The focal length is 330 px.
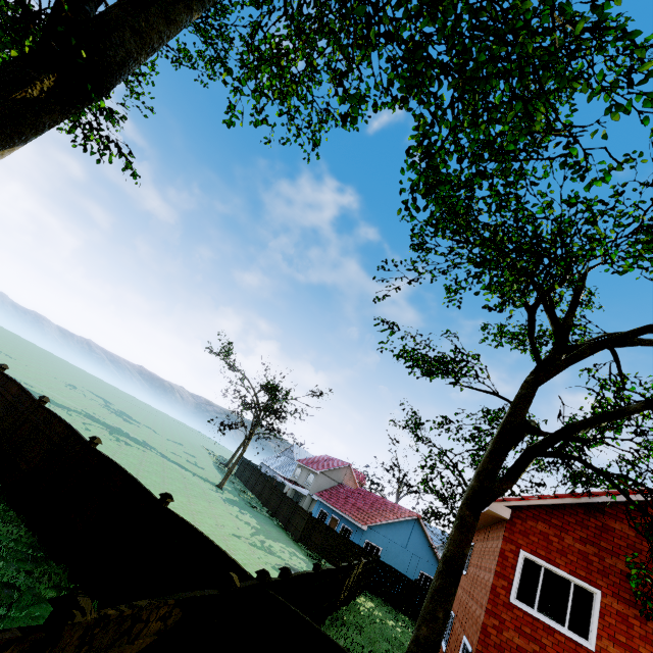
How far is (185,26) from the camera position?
5.50 meters

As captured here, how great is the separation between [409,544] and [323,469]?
59.0ft

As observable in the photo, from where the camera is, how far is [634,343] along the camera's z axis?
10.9m

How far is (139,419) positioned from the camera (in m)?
51.2

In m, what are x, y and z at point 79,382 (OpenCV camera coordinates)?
(-41.06, 9.23, 54.19)

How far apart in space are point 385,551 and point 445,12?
1404 inches

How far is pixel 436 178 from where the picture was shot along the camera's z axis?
818 centimetres

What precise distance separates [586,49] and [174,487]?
1233 inches

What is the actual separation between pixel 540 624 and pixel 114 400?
219ft

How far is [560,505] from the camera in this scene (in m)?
10.3

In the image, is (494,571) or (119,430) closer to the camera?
(494,571)

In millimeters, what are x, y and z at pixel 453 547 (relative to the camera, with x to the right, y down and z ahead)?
(3243, 5640, 8336)

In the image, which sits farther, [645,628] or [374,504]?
[374,504]

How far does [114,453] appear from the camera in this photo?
846 inches

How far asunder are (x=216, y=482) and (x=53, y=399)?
56.7 feet

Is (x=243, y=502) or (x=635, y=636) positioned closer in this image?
(x=635, y=636)

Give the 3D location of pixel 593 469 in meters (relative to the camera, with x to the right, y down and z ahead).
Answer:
(6.51, 3.50, 7.96)

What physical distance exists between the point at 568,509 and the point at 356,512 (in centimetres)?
2539

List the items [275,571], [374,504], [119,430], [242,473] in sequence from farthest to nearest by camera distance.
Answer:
[242,473] > [374,504] > [119,430] > [275,571]

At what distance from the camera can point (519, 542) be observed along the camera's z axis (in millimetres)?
10039

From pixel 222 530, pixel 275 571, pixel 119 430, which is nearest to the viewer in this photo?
pixel 275 571

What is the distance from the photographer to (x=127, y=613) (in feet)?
12.1

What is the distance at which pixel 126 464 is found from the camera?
20.4 metres
